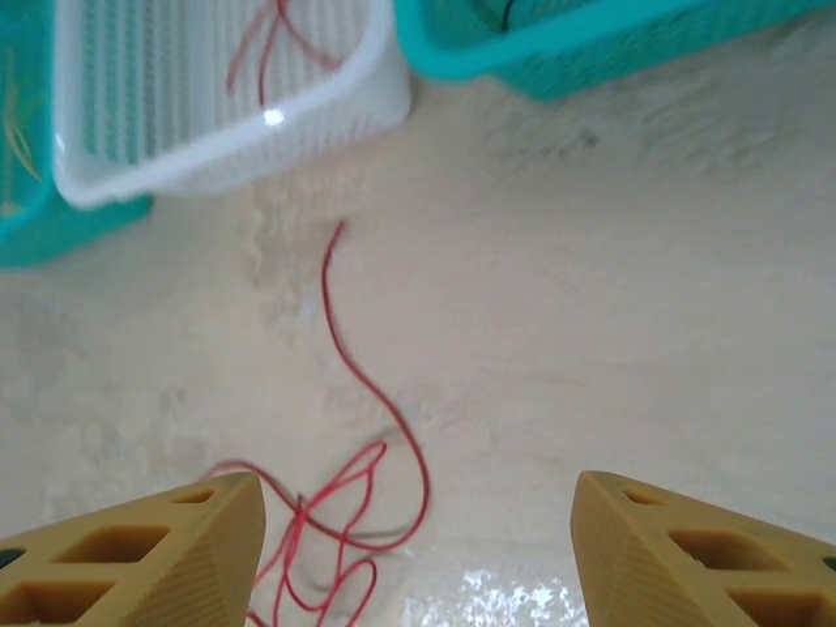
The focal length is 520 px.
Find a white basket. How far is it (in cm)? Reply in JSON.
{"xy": [235, 170], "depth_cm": 35.5}
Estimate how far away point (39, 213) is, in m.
0.361
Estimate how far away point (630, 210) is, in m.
0.282
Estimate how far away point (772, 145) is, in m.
0.256
